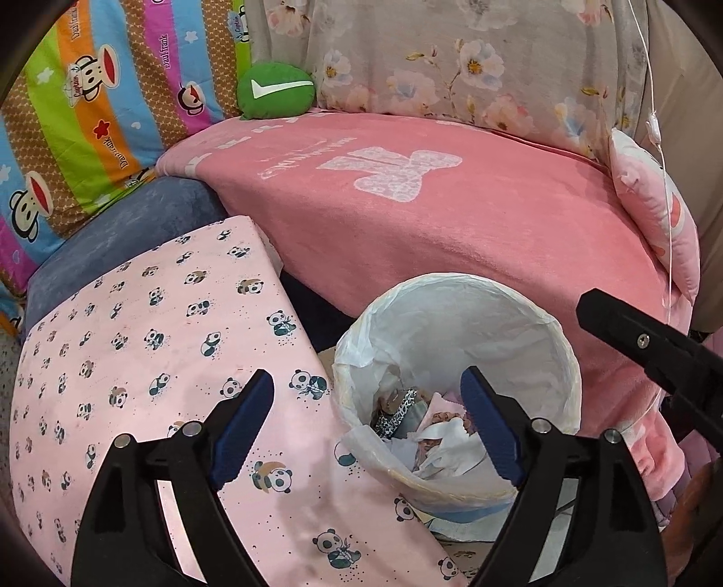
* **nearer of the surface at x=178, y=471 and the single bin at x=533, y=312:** surface at x=178, y=471
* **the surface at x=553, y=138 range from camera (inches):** 24
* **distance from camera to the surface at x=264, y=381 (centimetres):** 11
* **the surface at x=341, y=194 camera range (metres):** 0.41
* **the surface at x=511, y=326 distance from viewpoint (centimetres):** 31
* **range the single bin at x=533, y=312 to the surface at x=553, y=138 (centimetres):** 72
